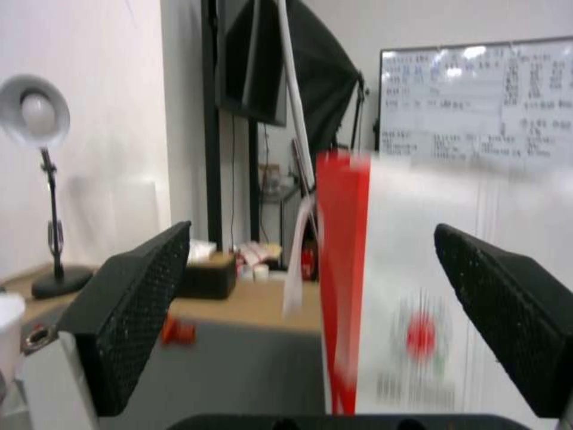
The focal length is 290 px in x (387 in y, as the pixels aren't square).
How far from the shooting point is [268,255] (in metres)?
1.413

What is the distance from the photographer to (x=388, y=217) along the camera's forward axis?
7.76 inches

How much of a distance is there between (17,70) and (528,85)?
118.12 inches

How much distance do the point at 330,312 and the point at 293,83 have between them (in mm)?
1099

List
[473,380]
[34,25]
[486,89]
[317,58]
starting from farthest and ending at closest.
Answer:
[486,89]
[317,58]
[34,25]
[473,380]

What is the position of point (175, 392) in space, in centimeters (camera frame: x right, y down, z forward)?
(-18.5, 21.7, 47.5)

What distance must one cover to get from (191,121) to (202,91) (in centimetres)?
10.8

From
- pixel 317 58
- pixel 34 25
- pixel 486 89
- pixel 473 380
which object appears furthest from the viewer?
pixel 486 89

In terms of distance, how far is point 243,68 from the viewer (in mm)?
1036

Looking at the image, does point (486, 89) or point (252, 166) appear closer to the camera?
point (252, 166)

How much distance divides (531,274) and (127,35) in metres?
1.027

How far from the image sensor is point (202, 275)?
2.485 feet

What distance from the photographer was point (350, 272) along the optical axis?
8.37 inches

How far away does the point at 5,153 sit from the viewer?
96.7cm

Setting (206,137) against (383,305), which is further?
(206,137)

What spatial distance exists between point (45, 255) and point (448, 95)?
2.620 meters

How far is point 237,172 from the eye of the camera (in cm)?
133.7

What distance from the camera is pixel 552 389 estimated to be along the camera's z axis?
0.071 m

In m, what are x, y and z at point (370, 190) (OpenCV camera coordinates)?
(0.057, -0.013, 0.199)

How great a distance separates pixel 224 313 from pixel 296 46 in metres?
0.947

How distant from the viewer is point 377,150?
2.480 m

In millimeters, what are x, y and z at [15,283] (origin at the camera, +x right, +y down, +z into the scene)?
(-804, 146, 848)

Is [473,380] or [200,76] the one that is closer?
[473,380]
